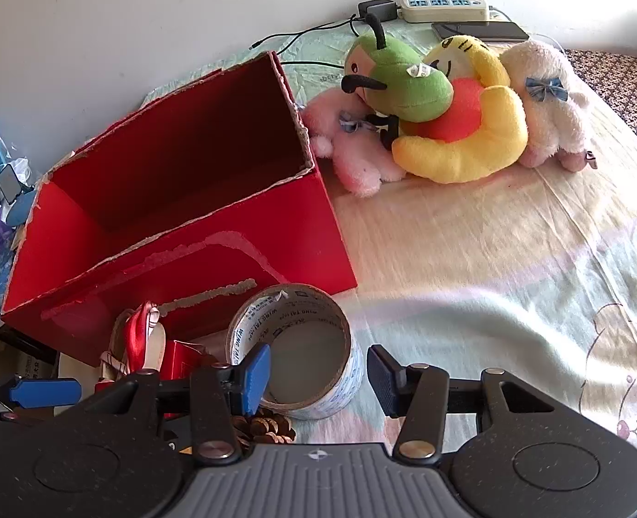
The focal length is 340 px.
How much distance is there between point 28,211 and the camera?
0.470 meters

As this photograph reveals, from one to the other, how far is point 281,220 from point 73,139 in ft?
2.749

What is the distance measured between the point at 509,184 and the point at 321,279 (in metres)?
0.204

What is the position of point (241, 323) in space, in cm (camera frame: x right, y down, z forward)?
(-5.1, 4.2, 22.0)

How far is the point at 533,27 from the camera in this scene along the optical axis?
0.573 m

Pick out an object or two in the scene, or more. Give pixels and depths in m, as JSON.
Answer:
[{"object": "bedsheet", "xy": [502, 267], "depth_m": 0.251}, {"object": "tape roll", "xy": [300, 358], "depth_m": 0.253}, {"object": "power strip", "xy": [444, 6], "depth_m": 0.471}]

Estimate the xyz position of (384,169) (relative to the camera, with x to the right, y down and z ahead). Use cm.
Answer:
(6.0, -8.1, 30.2)

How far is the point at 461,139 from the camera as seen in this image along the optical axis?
0.857ft

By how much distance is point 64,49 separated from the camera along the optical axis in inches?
19.25

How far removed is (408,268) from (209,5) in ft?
2.086

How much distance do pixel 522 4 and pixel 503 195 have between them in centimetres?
66.4

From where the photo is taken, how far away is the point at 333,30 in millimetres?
563

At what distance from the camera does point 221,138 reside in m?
0.344

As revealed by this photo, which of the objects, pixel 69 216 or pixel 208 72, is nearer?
pixel 69 216

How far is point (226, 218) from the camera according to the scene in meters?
0.182

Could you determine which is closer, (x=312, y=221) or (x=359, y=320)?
(x=312, y=221)

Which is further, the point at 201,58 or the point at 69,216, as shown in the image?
the point at 201,58

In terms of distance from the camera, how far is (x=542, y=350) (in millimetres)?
207
